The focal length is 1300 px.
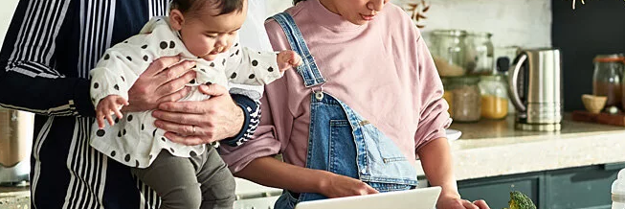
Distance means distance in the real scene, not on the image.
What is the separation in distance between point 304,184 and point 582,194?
213cm

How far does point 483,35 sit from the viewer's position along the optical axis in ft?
16.0

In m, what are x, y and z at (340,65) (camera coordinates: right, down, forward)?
(0.06, -0.08, 2.64)

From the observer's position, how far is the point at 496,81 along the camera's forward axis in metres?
4.80

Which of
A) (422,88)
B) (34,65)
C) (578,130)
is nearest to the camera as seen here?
(34,65)

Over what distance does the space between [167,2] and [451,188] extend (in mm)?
741

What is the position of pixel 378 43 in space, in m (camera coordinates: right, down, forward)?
(0.14, -0.13, 2.70)

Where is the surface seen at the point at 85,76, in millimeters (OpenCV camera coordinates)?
(-397, -50, 2342)

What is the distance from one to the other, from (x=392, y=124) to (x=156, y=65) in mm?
605

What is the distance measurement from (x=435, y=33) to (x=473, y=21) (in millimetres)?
250

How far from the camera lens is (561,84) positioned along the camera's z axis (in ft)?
16.8

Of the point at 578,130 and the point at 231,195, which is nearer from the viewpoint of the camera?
the point at 231,195

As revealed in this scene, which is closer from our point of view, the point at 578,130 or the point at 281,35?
the point at 281,35

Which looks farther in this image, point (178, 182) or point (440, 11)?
point (440, 11)

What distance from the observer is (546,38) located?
5281mm

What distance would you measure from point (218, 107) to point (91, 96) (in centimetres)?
26

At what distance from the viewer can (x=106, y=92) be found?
2192 millimetres

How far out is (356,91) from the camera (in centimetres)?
265

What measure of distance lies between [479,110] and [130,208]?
2553mm

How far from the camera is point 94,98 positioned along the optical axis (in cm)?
221

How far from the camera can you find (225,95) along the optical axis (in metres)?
2.40

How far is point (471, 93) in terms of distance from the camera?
15.4 ft

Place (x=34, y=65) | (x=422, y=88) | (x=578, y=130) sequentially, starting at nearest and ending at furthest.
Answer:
(x=34, y=65) → (x=422, y=88) → (x=578, y=130)
